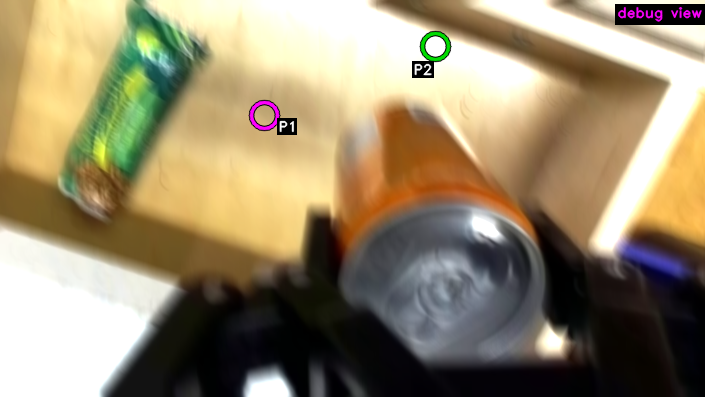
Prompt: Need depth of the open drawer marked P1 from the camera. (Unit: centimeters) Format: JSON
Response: {"estimate_cm": 34.5}

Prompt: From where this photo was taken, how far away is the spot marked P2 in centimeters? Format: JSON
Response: {"estimate_cm": 33.4}

